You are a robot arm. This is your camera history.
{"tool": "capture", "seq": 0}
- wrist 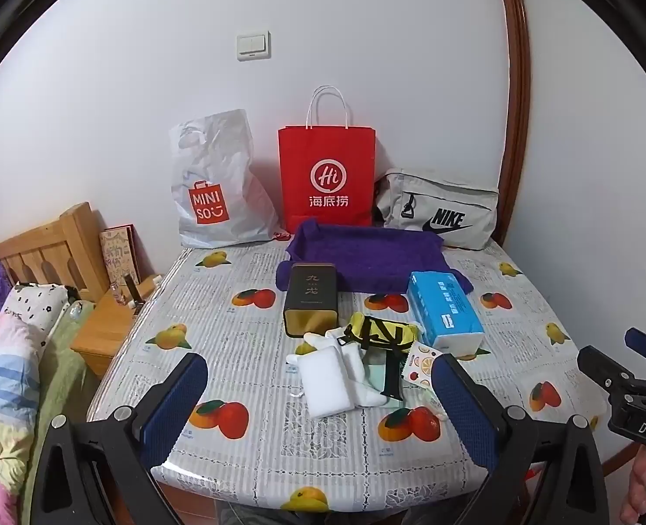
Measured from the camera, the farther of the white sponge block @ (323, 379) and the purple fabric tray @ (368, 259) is the purple fabric tray.
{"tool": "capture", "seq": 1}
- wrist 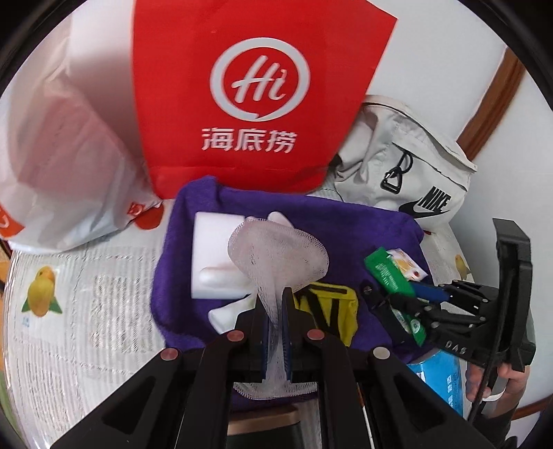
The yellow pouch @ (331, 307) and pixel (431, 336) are 0.10 meters apart.
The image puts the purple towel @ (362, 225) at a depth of 0.28 meters.
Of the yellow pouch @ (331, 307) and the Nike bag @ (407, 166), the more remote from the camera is the Nike bag.
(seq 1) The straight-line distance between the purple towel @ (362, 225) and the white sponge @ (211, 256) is 0.21 meters.
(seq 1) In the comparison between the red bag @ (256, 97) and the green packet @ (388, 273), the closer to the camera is the red bag.
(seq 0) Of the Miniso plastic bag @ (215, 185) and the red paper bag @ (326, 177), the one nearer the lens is the Miniso plastic bag.
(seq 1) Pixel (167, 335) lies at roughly 0.14 meters from the camera.
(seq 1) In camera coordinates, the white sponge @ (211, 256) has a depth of 0.18 meters.
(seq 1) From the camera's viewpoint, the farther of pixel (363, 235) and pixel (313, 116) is pixel (363, 235).
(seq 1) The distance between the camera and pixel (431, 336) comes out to 0.13 meters.
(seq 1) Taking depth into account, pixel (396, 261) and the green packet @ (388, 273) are 0.05 meters apart.
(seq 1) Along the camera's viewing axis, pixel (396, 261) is 0.26 meters out.
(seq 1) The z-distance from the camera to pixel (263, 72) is 0.14 meters.
